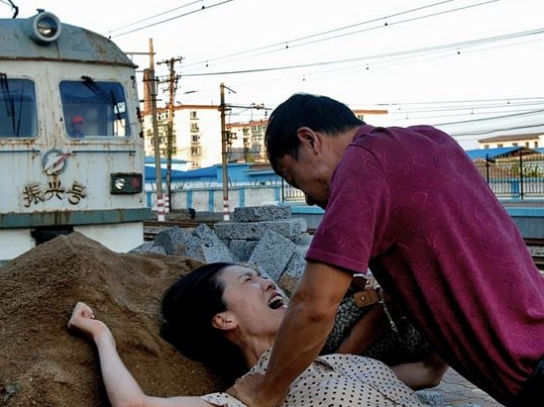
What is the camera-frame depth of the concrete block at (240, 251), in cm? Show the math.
Edges: (228, 248), (253, 248)
True span parallel to the image plane ~ 26.7 cm
Apparent span = 253 - 228 = 25 px
Focal length ~ 840 px
Depth = focal length * true span / apparent span = 840 * 26.7 / 25 = 897.1 cm
